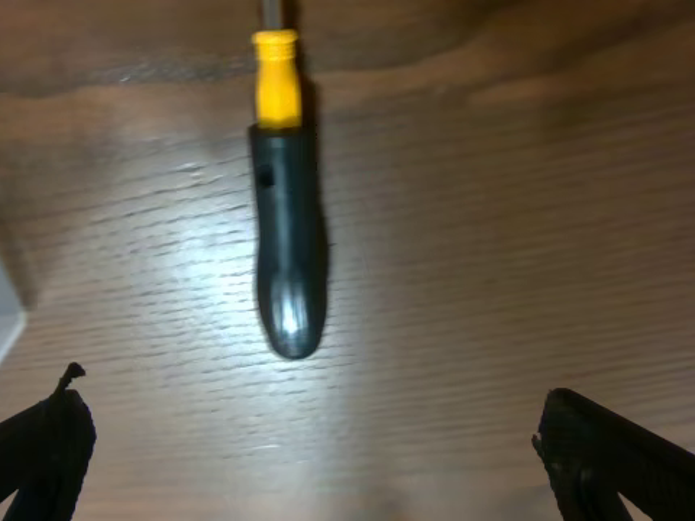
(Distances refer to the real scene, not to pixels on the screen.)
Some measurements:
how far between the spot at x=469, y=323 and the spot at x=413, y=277 Estimated: 30 millimeters.
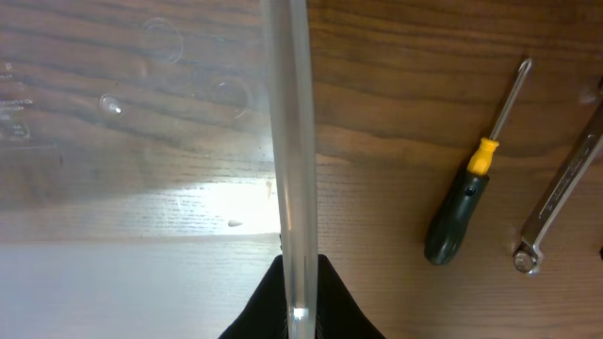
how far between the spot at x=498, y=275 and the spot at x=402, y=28 Estimated: 227 millimeters.
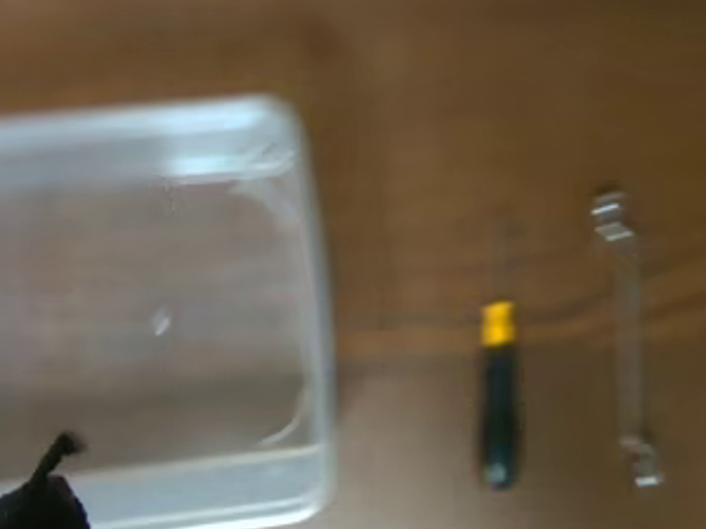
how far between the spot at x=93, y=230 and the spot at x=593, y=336 Estimated: 288 millimeters.
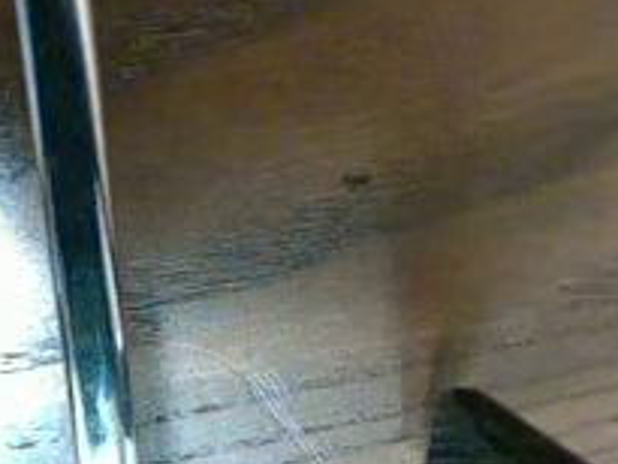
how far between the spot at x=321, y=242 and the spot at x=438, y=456 Estimated: 24 millimeters.
